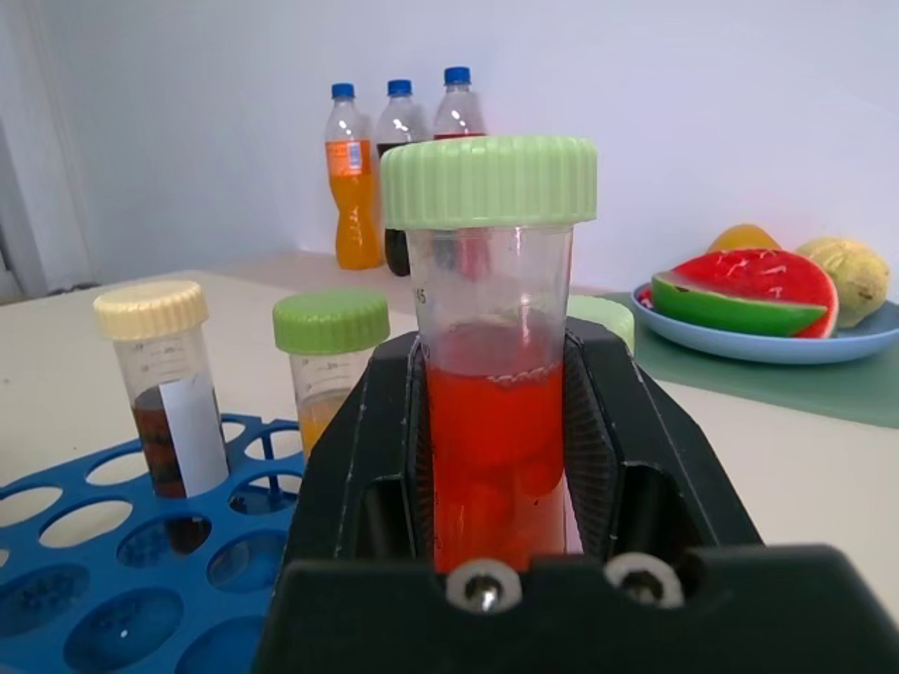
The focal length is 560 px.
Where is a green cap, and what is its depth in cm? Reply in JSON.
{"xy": [332, 322], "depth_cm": 16.1}
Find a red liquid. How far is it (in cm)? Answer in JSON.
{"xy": [495, 424], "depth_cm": 8.3}
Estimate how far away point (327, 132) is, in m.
0.758
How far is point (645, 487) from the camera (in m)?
0.065
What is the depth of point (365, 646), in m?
0.052
